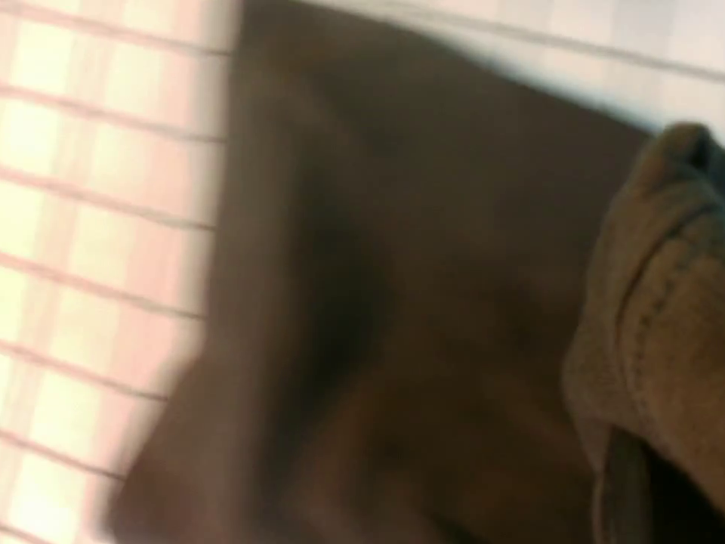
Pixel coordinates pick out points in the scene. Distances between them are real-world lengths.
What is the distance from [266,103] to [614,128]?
0.475ft

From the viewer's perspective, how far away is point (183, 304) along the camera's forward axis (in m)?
0.305

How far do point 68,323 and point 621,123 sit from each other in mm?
251

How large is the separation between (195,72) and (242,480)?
0.579ft

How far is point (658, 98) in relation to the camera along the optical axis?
0.264m

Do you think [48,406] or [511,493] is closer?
[511,493]

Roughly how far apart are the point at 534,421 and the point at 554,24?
0.160m

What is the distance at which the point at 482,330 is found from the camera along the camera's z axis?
0.270 meters

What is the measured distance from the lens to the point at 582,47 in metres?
0.273

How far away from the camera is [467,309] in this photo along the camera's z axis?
0.897 feet

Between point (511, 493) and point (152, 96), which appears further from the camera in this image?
point (152, 96)

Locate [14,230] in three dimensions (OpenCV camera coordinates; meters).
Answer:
(-0.156, -0.019, 0.327)

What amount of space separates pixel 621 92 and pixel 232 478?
22.1 cm

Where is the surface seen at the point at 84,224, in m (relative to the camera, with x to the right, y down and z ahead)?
(-0.123, -0.021, 0.319)

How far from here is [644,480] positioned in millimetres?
87

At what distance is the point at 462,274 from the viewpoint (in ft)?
0.905

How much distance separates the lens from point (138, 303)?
31.0 cm

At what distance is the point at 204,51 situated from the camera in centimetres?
31.2

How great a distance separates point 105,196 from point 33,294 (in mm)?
55

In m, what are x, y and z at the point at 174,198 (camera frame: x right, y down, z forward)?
(-0.081, -0.032, 0.309)
